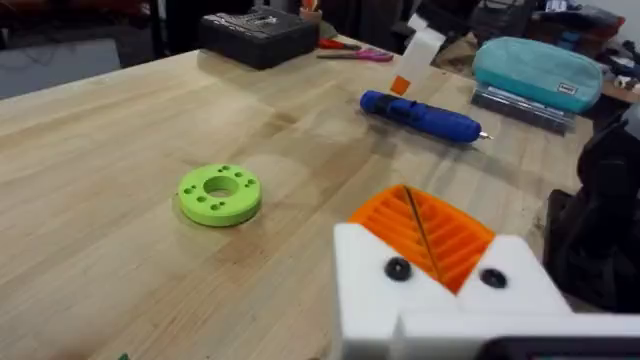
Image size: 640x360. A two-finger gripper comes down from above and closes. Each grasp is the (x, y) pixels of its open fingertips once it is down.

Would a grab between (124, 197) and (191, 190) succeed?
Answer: No

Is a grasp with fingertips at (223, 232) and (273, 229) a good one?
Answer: No

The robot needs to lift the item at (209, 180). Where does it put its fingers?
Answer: [[215, 194], [262, 230]]

